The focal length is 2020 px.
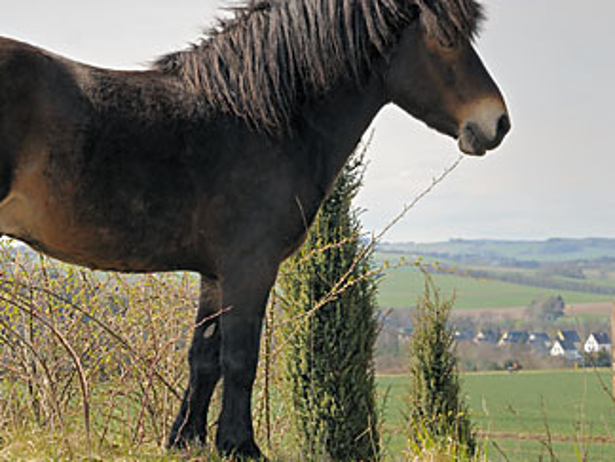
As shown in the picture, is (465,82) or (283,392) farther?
(283,392)

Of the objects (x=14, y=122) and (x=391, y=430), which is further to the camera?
(x=391, y=430)

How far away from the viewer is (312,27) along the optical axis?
11630 millimetres

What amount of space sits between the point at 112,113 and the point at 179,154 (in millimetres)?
464

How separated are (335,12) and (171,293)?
8.96 meters

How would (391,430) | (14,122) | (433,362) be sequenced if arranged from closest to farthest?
(14,122) < (391,430) < (433,362)

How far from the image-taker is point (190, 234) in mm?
11451

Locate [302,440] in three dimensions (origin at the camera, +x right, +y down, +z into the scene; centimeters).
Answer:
(-5, 217, 2100)

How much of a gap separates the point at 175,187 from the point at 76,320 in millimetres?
6801

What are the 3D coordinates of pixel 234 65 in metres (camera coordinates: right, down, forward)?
(-0.43, -0.96, 11.75)

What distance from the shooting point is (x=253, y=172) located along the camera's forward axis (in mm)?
11472

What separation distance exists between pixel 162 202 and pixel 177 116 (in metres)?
0.55

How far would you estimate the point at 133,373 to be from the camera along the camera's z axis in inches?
676

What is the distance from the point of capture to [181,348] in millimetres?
20226

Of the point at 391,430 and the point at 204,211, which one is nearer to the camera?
the point at 204,211

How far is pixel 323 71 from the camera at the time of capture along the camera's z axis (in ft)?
38.3

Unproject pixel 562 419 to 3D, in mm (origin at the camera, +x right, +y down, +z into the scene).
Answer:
(7532, 5542, 59615)

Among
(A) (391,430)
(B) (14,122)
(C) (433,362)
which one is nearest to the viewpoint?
(B) (14,122)

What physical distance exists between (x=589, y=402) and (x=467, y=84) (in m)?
53.5

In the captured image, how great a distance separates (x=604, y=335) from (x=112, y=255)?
1391 inches

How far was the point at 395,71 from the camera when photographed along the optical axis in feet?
38.6

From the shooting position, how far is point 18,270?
746 inches

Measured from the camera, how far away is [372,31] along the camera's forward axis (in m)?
11.5
